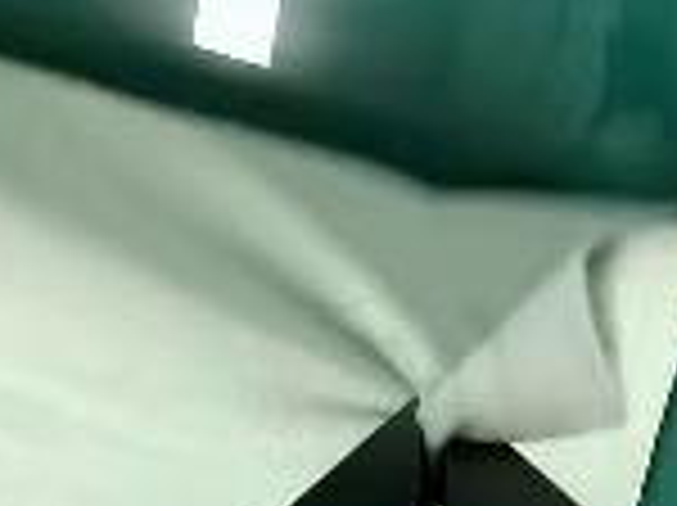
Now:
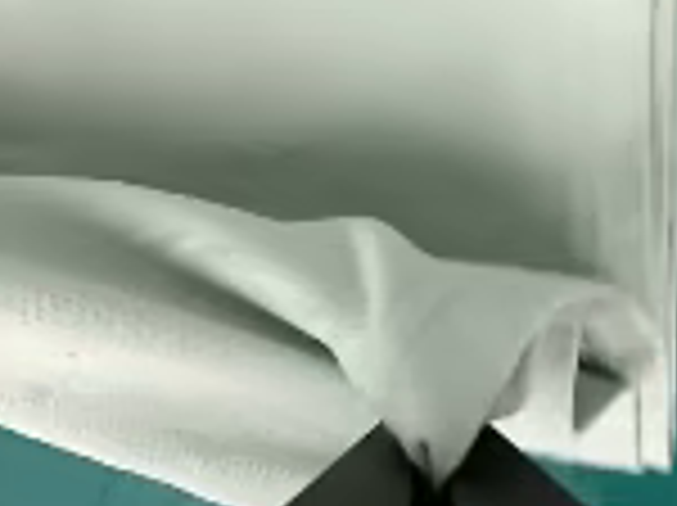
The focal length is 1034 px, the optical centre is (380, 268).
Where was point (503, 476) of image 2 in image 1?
on the gripper
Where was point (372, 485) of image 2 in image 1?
on the gripper
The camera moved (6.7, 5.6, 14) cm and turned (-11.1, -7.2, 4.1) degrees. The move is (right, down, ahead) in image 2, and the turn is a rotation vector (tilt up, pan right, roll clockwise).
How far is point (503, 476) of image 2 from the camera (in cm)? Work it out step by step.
Match in image 1: it moves with the camera, so can't triangulate
Estimated depth ≈ 13.3 cm
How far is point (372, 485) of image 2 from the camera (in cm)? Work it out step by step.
Match in image 1: it moves with the camera, so can't triangulate
Estimated depth ≈ 13.1 cm
